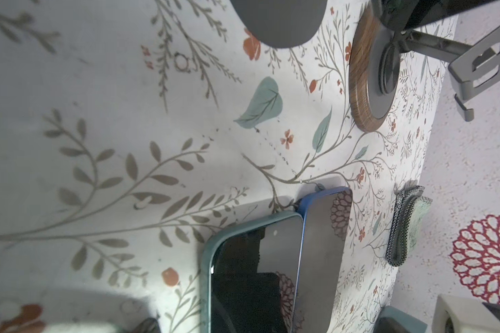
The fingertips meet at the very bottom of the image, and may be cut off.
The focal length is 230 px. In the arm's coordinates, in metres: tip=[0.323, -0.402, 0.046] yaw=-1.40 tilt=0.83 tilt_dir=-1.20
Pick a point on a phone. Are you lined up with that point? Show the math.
Phone: at (251, 255)
Going straight down, the gripper lands at: (237, 298)
Error right in the image ≈ 0.010 m
Error up in the image ≈ 0.018 m
Image right, in the arm's axes = (cos(yaw), sin(yaw)) = (cos(-1.40), sin(-1.40)) = (0.170, -0.985)
Image up, in the arm's axes = (-sin(yaw), cos(yaw)) = (0.985, 0.170)
Move = error right × image right + error up × image up = 0.010 × (0.170, -0.985) + 0.018 × (0.985, 0.170) = (0.019, -0.007) m
Goal = tip + move = (0.323, -0.402) + (0.019, -0.007) = (0.342, -0.409) m
Length of the move = √(0.019² + (-0.007)²) = 0.02025 m
Lined up (within 0.02 m)? 0.02025 ≥ 0.02, so no
